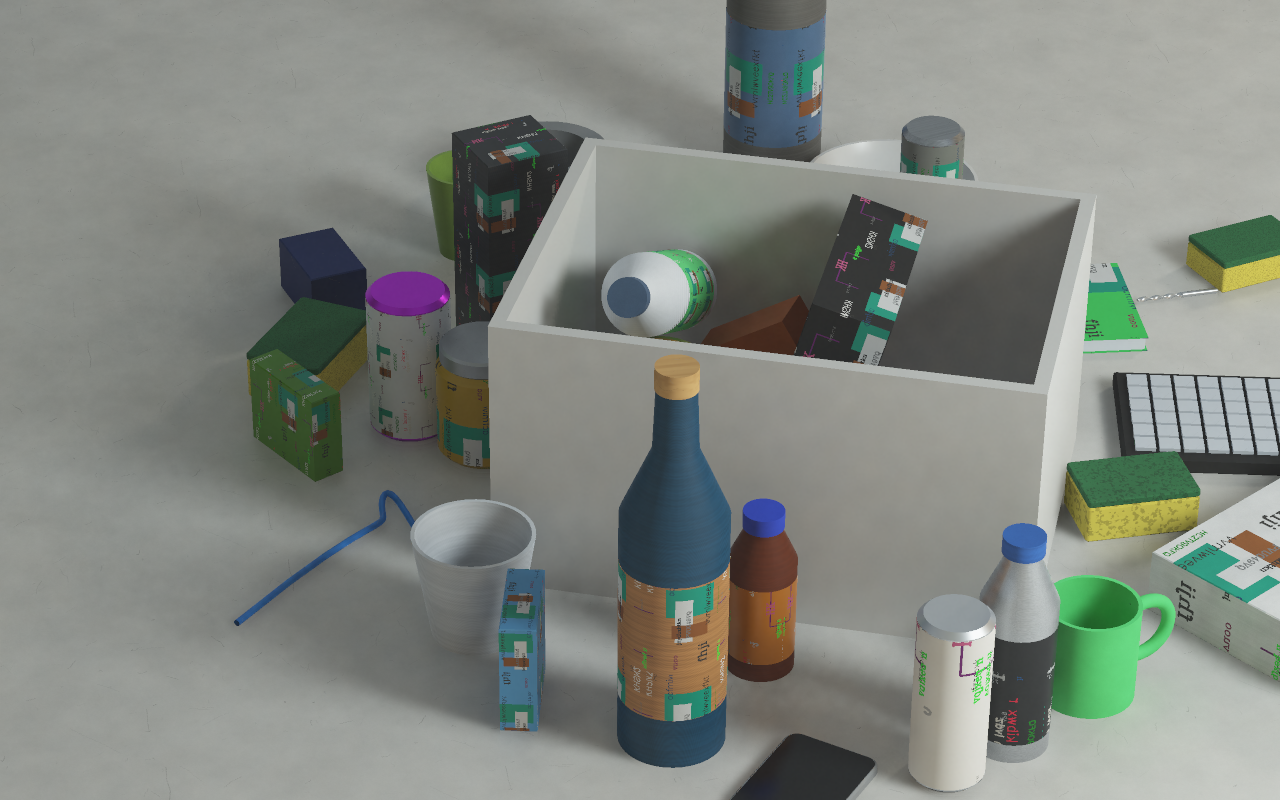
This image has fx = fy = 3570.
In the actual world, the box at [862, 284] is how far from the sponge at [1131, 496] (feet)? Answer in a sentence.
The real-world distance between the box at [862, 284] and the sponge at [1131, 496] is approximately 0.9 feet.
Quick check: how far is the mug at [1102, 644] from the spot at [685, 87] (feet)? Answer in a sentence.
Measured point to point, the mug at [1102, 644] and the spot at [685, 87] are 3.4 feet apart.
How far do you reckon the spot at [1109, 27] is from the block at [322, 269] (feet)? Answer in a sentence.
In the real scene, the spot at [1109, 27] and the block at [322, 269] are separated by 3.0 feet, point to point.
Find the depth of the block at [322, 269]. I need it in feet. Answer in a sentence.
From the viewpoint of this photo, the block at [322, 269] is 9.7 feet away.
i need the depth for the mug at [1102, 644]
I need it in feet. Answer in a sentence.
Measured from the camera, the mug at [1102, 644] is 8.1 feet away.
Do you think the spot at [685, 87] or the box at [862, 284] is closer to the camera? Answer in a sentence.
Of the spot at [685, 87] and the box at [862, 284], the shallower in depth is the box at [862, 284].
